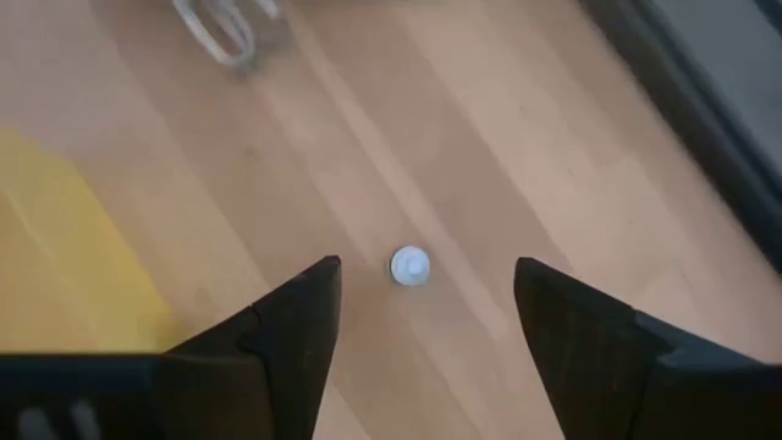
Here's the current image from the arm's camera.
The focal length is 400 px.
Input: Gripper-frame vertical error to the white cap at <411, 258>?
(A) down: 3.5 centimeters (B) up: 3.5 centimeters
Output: A
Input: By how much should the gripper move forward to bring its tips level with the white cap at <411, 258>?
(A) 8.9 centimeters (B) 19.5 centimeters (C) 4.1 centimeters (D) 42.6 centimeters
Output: A
